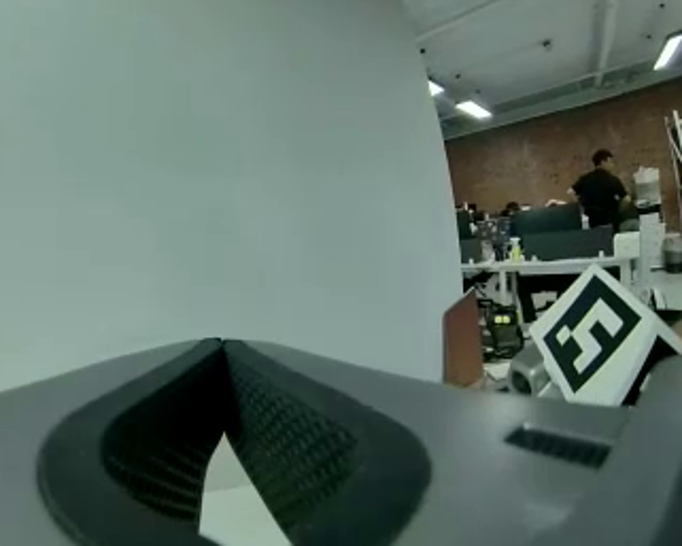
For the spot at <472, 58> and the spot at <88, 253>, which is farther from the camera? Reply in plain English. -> It's the spot at <472, 58>.
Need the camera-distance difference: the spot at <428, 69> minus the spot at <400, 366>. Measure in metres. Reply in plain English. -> Looks like 1.861 m.
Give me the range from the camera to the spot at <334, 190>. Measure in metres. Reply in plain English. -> I'd estimate 0.825 m.
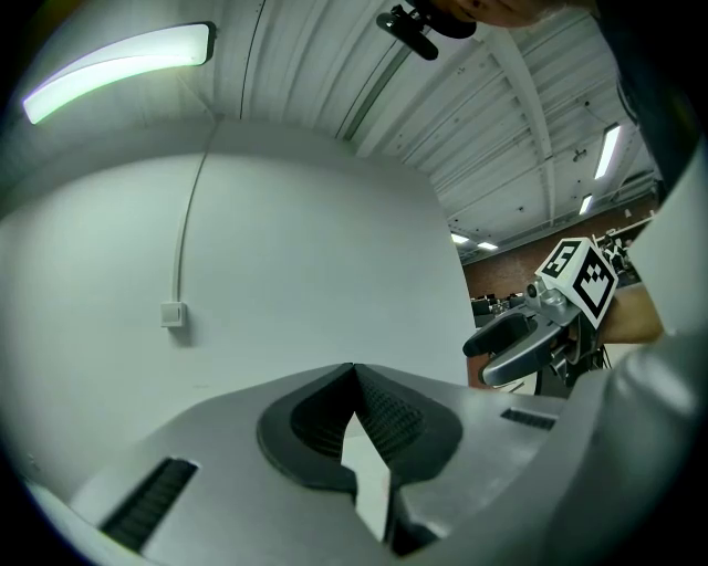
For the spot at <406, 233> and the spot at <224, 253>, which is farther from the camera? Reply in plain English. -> It's the spot at <406, 233>.
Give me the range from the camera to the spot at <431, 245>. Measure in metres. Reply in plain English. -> I'd estimate 1.250 m.
